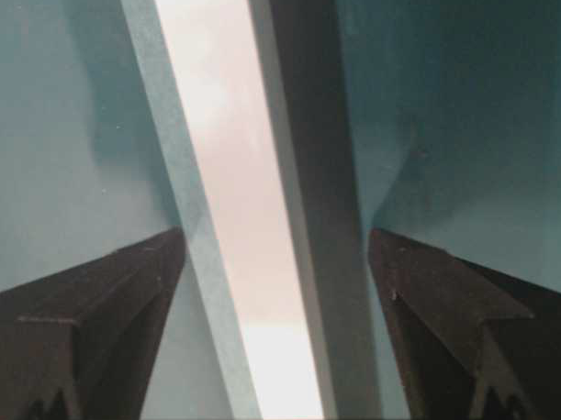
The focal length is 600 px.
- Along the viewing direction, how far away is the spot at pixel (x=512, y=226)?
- It's roughly 6.0 inches from the lens.
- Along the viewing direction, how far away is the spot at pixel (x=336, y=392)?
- It's roughly 7.4 inches from the lens.
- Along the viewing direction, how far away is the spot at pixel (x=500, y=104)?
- It's roughly 5.4 inches from the lens.
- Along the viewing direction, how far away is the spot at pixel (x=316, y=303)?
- It's roughly 6.7 inches from the lens.
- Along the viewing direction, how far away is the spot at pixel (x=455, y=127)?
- It's roughly 5.5 inches from the lens.
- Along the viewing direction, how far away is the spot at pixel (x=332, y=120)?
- It's roughly 5.5 inches from the lens.
